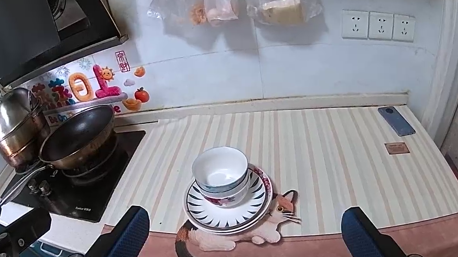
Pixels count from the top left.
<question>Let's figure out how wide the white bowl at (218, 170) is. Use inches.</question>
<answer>Approx. 4.3 in</answer>
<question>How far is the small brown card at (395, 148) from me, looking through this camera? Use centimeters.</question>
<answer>Approx. 58.4 cm</answer>
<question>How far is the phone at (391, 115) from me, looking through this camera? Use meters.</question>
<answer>Approx. 0.689 m</answer>
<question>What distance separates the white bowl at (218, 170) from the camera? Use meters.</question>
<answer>Approx. 0.501 m</answer>
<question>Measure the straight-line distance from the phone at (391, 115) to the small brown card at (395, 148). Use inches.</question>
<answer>Approx. 6.3 in</answer>
